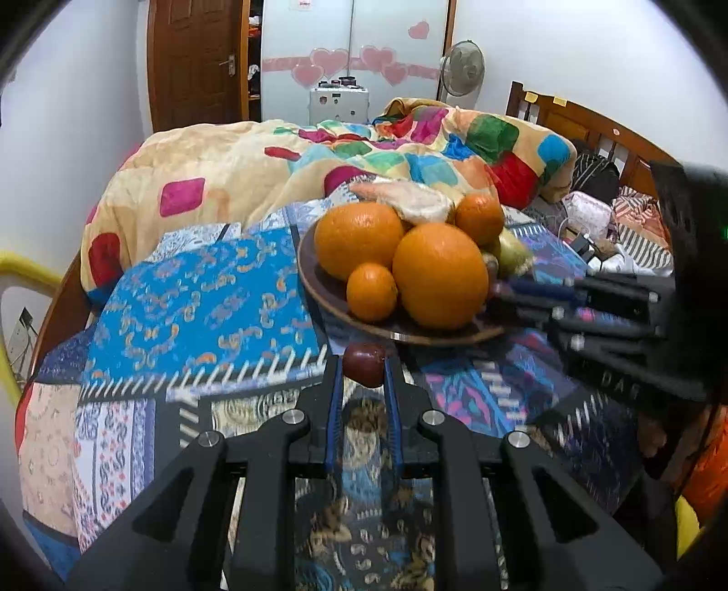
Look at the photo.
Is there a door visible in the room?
Yes, a door is visible in the room.
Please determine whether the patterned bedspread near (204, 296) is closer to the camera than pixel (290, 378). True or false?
False
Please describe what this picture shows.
A black gripper is positioned above a bed with colourful patterned covers, facing a plate of fruit, with a wooden door and a fan in the background.
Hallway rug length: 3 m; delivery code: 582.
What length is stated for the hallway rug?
The stated length of the hallway rug is 3 m.
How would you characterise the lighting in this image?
Bright and fairly even.
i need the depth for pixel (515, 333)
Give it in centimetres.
Approximately 18.3 cm
